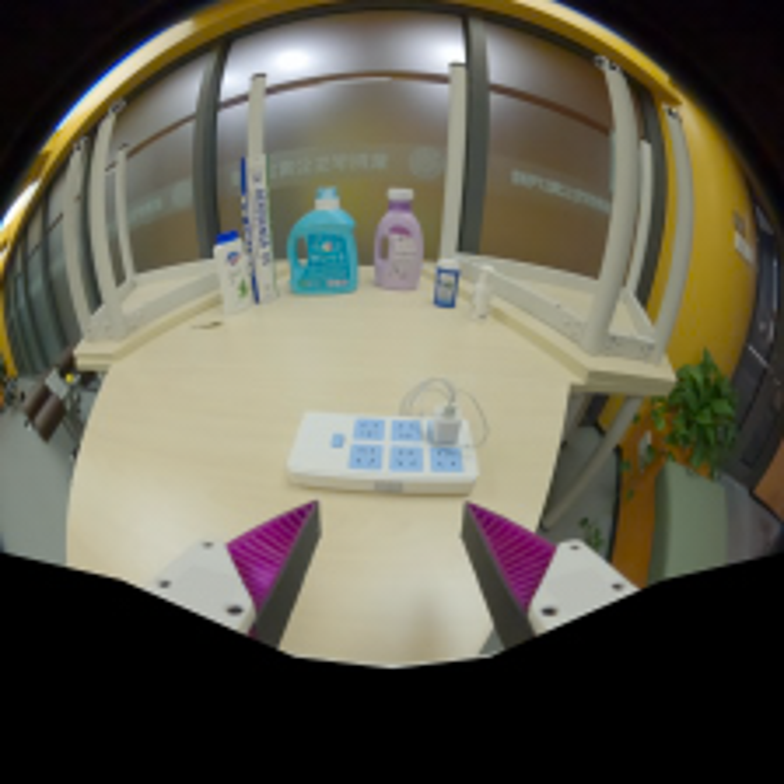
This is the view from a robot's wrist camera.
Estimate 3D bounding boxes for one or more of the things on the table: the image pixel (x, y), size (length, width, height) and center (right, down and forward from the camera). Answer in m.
- white power strip: [330, 449]; [0.198, 0.091, 0.031]; [-0.009, 0.073, 0.338] m

